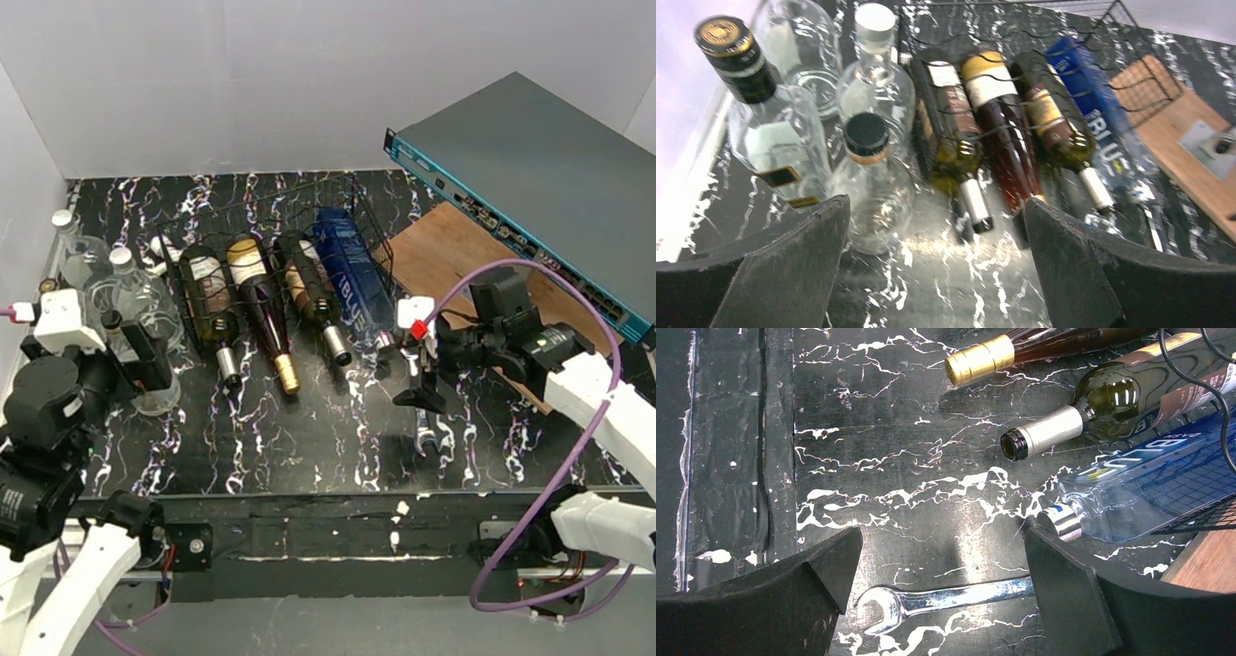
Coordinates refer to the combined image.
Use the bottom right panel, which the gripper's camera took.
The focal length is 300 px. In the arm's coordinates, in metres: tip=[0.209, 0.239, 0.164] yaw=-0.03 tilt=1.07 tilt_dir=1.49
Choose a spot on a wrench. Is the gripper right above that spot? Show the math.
Wrench: pixel (943, 602)
Spot straight below the gripper: (929, 543)
Offset right in the picture ≈ 0.014 m
Offset up in the picture ≈ -0.057 m
Picture right, in the arm's axes = (cos(yaw), sin(yaw)) = (cos(-0.03), sin(-0.03)) = (1.000, -0.030)
Picture up, in the arm's axes = (-sin(yaw), cos(yaw)) = (0.030, 1.000)
Move = offset right * picture right + offset up * picture up = 0.014 * (1.000, -0.030) + (-0.057) * (0.030, 1.000) = (0.012, -0.057) m
New position = tip + move = (0.209, 0.239) + (0.012, -0.057) = (0.221, 0.182) m
Distance to move = sqrt(0.012^2 + (-0.057)^2) = 0.058 m
Lined up (within 0.02 m)? 0.058 >= 0.02, so no
